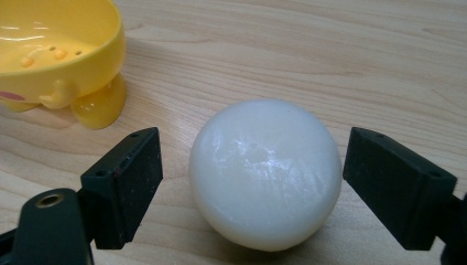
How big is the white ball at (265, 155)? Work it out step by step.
True size ≈ 6.4 cm
Edges: (265, 99), (265, 250)
Apparent size = 250 − 99 = 151 px
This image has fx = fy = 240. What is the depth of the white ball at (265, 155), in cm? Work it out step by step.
Depth = focal length × true size / apparent size = 240 × 6.4 / 151 = 10.2 cm
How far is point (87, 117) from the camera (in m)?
0.145
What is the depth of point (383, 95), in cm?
15.6
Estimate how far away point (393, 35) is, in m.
0.183
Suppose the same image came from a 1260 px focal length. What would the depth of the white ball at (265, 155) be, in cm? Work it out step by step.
Depth = focal length × true size / apparent size = 1260 × 6.4 / 151 = 53.4 cm
